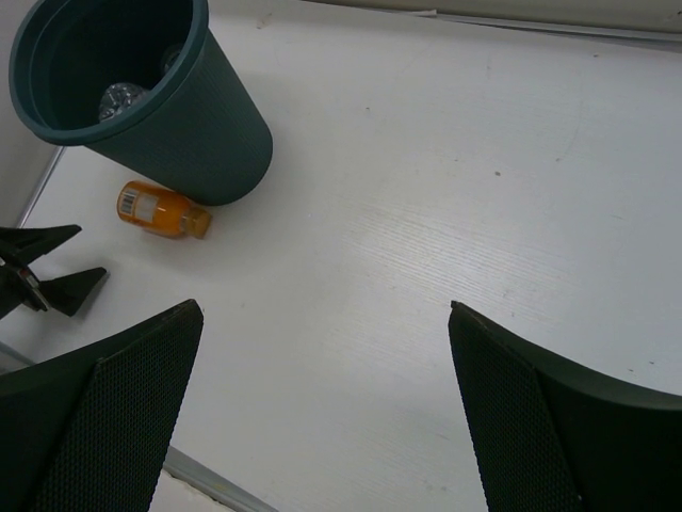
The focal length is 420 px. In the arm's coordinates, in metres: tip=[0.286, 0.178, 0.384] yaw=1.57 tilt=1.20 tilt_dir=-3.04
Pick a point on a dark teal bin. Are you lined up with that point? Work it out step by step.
Dark teal bin: pixel (197, 138)
Going straight down, the gripper lands at: (416, 368)
Offset right in the image ≈ -0.213 m
Offset up in the image ≈ 0.238 m
Image right, in the arm's axes = (cos(yaw), sin(yaw)) = (cos(1.57), sin(1.57)) = (0.001, 1.000)
Image up, in the arm's axes = (-sin(yaw), cos(yaw)) = (-1.000, 0.001)
Move = offset right × image right + offset up × image up = -0.213 × (0.001, 1.000) + 0.238 × (-1.000, 0.001) = (-0.238, -0.213) m
New position = tip + move = (0.286, 0.178) + (-0.238, -0.213) = (0.048, -0.035) m
Length of the move = √((-0.238)² + (-0.213)²) = 0.319 m
Lined up (within 0.02 m)? 0.319 ≥ 0.02, so no
